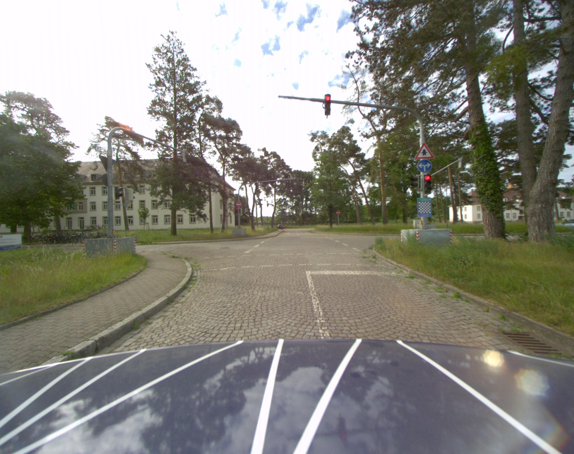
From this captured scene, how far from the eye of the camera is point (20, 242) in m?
14.3

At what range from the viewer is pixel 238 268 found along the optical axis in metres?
9.11

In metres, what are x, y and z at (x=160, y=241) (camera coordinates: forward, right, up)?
(22.57, -12.59, -1.38)

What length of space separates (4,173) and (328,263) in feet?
100

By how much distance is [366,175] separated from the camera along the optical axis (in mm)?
37363

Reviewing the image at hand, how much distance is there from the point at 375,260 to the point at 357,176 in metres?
32.9

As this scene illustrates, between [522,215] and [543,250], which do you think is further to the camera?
[522,215]

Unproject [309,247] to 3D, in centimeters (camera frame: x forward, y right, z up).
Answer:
(1557, 147, -137)

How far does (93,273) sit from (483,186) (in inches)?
591

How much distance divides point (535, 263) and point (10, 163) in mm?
35255

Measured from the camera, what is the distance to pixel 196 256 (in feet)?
42.3

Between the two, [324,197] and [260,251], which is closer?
[260,251]

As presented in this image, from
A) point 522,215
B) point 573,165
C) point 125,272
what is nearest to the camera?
point 125,272

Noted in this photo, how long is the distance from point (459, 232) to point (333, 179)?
1840 centimetres

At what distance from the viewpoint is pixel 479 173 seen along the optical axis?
1069 cm

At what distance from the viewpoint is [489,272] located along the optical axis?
19.7ft

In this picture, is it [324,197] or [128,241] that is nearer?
[128,241]

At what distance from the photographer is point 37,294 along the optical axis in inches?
181

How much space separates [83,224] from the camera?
172 ft

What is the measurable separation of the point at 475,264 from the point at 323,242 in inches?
498

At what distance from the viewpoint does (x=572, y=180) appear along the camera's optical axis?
75.2 m

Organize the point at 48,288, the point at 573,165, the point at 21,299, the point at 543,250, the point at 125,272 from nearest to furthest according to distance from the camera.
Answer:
the point at 21,299 < the point at 48,288 < the point at 125,272 < the point at 543,250 < the point at 573,165

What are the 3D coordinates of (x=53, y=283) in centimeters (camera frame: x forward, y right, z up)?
(511, -533, -128)
